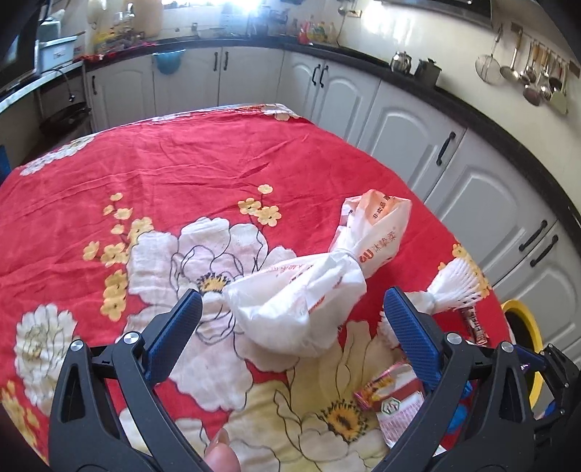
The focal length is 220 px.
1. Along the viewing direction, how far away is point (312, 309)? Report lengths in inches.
It's roughly 5.0 in from the lens.
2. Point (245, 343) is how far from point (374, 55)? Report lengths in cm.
Roughly 174.9 cm.
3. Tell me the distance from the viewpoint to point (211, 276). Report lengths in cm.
17.4 cm.
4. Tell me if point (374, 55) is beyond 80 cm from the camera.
yes
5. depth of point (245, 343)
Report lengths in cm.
About 14.5 cm.
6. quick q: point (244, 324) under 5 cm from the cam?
no
